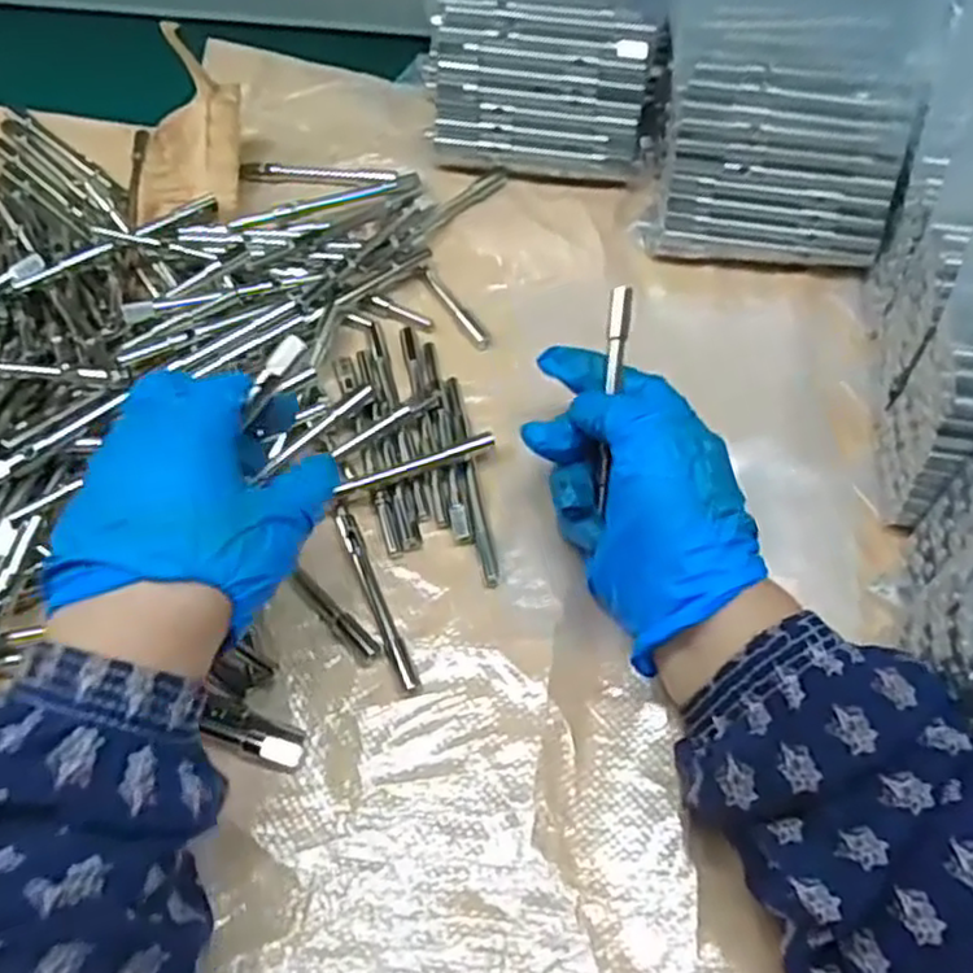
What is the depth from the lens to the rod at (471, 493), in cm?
41.2
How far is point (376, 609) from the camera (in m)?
0.38
